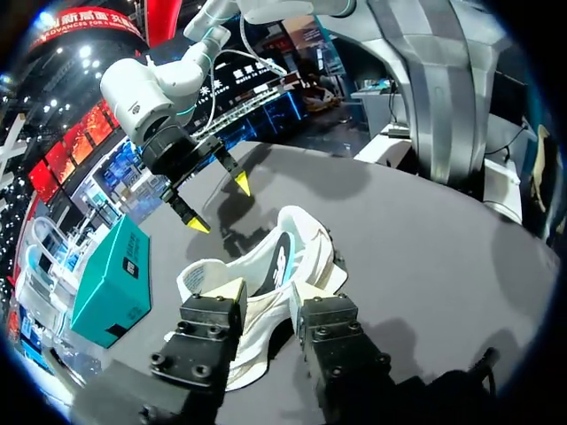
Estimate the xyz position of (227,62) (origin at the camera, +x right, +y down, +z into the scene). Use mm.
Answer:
(-626, -1888, 1748)

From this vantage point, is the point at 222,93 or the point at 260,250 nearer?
the point at 260,250

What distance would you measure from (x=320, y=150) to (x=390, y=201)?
194.2cm

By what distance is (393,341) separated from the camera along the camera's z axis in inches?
5.68

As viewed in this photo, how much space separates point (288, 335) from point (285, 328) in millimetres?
10

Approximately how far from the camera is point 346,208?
322 mm

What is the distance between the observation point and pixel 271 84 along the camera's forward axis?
2.245 metres

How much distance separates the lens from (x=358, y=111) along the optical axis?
81.52 inches

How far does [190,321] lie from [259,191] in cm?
43.3

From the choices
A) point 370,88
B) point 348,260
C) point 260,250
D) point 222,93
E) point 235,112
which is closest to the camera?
point 260,250

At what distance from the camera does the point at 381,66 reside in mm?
709

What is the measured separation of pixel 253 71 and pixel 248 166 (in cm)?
212.0

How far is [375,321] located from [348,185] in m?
0.266

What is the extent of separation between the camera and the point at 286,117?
2.628 meters

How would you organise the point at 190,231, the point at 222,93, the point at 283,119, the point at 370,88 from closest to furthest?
the point at 190,231, the point at 370,88, the point at 222,93, the point at 283,119

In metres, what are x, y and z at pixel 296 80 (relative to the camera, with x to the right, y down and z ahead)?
(0.327, -2.217, 2.580)

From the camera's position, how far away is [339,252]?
0.267 metres

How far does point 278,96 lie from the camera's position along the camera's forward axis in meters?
2.388

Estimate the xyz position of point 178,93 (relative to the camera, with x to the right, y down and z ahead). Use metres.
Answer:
(-0.199, -0.240, 0.285)

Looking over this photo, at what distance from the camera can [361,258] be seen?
245mm

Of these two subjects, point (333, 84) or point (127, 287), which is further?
point (333, 84)

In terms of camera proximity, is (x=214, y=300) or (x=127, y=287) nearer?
(x=214, y=300)

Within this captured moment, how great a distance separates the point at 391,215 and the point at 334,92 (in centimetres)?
374.1
